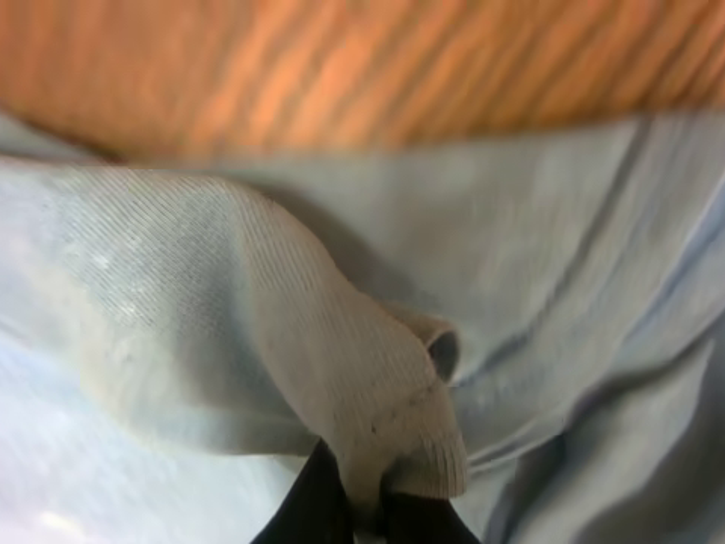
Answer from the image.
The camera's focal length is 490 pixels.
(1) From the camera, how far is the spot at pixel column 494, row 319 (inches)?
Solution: around 4.2 inches
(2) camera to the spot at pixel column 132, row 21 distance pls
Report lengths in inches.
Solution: around 4.2 inches
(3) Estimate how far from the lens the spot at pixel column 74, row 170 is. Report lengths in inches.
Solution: around 4.3 inches
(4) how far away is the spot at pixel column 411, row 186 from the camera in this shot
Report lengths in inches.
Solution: around 4.1 inches
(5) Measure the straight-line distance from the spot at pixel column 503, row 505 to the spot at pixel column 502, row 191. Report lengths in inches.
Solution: around 3.0 inches
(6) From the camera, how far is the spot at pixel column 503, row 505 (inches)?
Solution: around 4.7 inches
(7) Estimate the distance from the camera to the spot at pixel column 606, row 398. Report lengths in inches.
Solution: around 4.3 inches
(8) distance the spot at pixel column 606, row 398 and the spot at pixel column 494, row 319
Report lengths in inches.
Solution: around 1.2 inches
